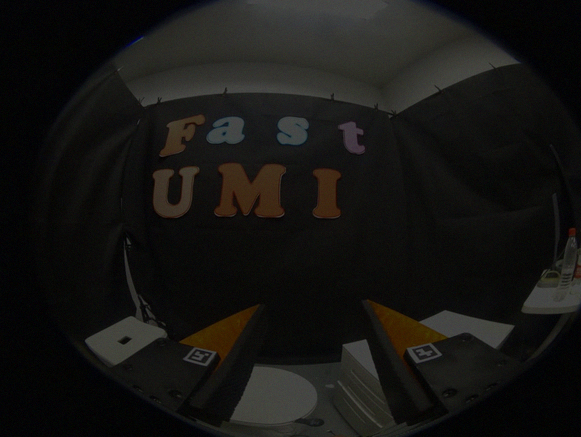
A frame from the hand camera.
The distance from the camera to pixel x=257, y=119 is 119.2cm.
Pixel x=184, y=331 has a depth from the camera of 110.1cm.
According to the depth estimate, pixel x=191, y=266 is 108.5cm from the camera.
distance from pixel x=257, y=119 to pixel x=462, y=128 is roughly 137.1cm
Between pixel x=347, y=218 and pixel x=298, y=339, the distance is 100.9cm.
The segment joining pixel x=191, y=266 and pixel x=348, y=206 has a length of 107.0cm.
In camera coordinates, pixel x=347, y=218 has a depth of 120.9cm.
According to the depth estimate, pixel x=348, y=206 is 121.7cm from the camera.
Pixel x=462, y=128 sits 76.5cm from the camera.
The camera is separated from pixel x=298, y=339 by 111.1cm.
